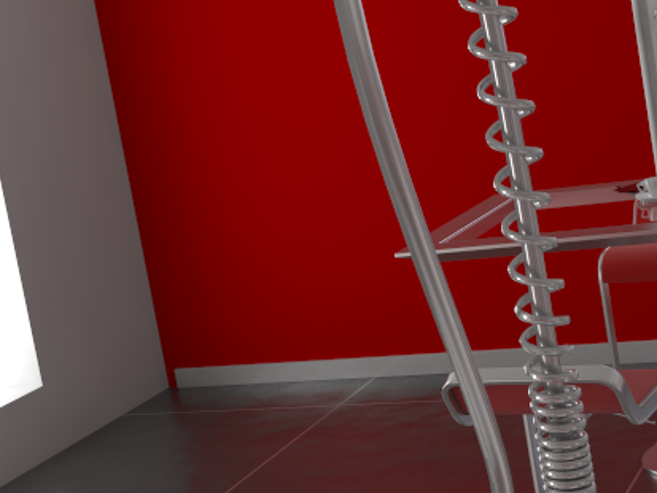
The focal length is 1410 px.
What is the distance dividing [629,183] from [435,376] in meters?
2.29

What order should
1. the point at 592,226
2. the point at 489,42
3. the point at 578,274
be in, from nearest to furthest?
the point at 489,42 < the point at 592,226 < the point at 578,274

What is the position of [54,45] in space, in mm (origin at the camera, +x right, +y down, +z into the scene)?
(-1208, -893, 6288)

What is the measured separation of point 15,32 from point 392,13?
1.61m

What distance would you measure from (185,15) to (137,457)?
1.99 metres

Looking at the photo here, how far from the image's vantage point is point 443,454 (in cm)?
514

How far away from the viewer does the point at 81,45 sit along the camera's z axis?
646 centimetres

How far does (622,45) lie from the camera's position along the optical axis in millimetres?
5566

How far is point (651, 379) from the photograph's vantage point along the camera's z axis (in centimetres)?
303

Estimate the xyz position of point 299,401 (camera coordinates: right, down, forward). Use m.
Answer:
(-0.12, 0.67, 6.19)

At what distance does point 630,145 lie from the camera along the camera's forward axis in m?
5.64

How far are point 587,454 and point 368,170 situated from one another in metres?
5.28

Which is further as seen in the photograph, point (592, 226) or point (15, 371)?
point (15, 371)

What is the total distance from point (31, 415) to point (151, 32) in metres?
1.81

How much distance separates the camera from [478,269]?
6051 millimetres

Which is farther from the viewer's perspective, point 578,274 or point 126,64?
point 126,64

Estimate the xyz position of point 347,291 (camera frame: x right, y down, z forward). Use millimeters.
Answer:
(88, 202, 6344)

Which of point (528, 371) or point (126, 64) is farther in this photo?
point (126, 64)

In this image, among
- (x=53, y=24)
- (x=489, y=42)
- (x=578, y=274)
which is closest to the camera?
(x=489, y=42)

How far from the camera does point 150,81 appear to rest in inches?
258

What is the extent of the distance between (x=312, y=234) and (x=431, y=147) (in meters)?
0.72

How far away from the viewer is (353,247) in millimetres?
6280

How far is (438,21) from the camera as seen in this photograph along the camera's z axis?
19.3 ft
